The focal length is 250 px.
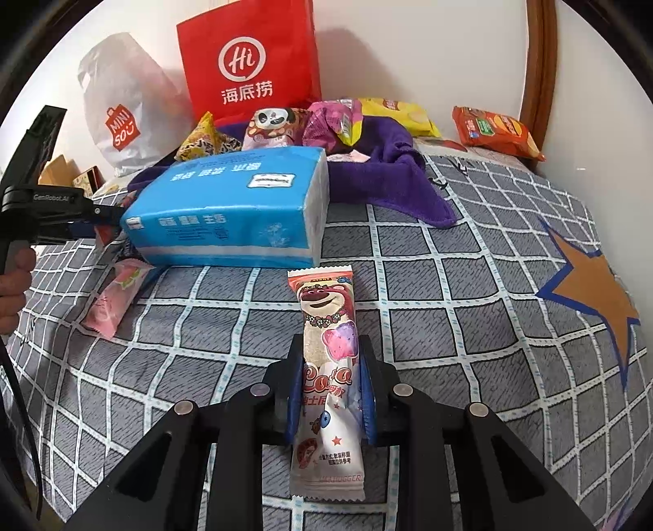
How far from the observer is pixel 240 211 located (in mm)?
130

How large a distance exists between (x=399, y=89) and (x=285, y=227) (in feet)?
1.539

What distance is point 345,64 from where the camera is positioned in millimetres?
364

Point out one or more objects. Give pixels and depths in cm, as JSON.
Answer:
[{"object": "pink packet", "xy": [116, 298], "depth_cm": 13.7}, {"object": "long pink bear-print snack bar", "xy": [329, 368], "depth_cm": 9.6}, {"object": "orange chip bag", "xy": [496, 131], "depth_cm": 33.1}]

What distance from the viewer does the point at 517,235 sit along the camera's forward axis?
0.183m

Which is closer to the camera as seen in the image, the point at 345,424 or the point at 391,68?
the point at 345,424

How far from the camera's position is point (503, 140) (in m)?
0.331

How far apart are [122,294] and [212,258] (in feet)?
0.266

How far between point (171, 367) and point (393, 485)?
0.134 metres

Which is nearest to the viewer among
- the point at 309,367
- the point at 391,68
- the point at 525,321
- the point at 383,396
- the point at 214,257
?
the point at 383,396

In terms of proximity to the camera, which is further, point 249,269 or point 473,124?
point 473,124

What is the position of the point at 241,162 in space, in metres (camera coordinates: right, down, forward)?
(-0.065, -0.082, 0.158)

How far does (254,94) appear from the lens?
0.319 metres

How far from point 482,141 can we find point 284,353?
46.0 cm

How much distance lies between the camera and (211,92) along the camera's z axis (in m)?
0.311

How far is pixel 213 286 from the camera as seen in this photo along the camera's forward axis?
0.162 meters

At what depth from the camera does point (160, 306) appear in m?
0.151

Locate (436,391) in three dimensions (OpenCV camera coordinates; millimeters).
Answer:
(52, 56, 108)
